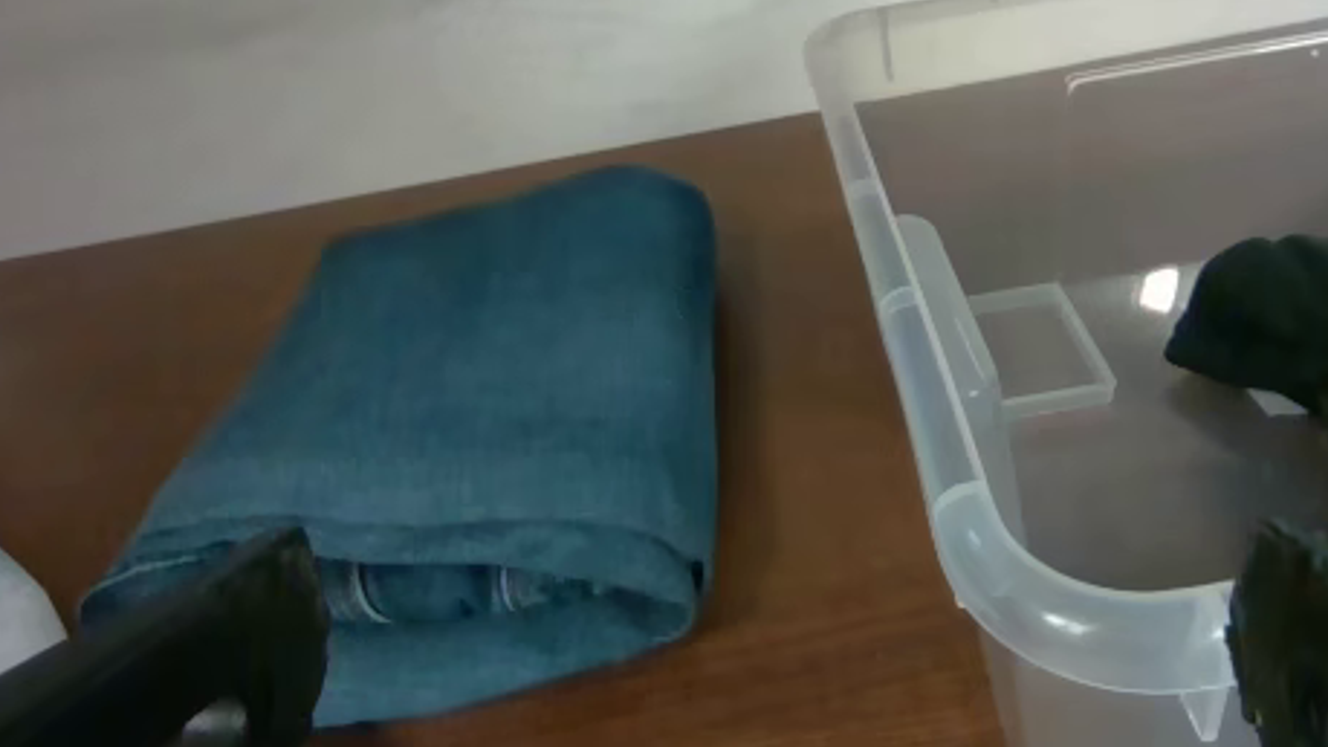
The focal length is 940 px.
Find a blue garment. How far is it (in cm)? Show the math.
Location: (467, 427)
Edges: (132, 541), (711, 391)
Apparent size = √((711 − 132)² + (541 − 391)²) = 598 px
True size ≈ 19.1 cm
Depth = focal length × true size ÷ apparent size = 940 × 19.1 ÷ 598 = 30.0 cm
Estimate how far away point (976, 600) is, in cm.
13.9
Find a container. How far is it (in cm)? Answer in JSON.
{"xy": [1103, 123], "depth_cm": 37.4}
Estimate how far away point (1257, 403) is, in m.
0.334
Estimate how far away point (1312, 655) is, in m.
0.082
